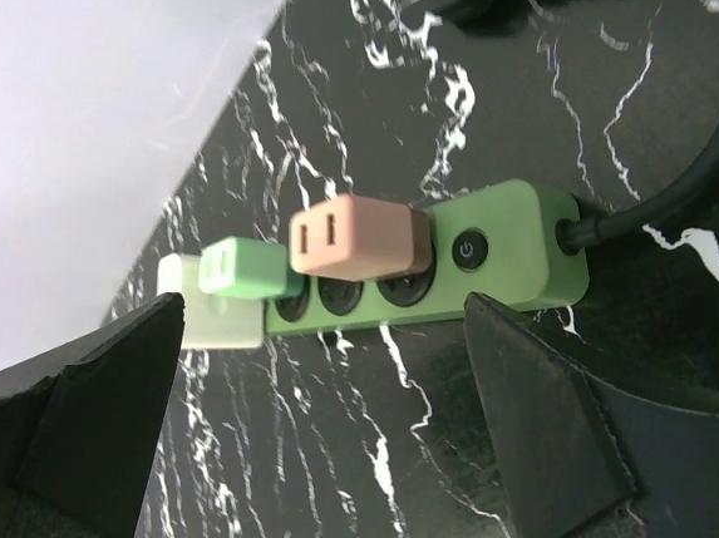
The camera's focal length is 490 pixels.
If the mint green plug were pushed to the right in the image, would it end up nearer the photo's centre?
yes
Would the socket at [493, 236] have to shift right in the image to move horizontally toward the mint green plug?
no
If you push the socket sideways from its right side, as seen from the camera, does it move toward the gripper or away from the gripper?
toward the gripper
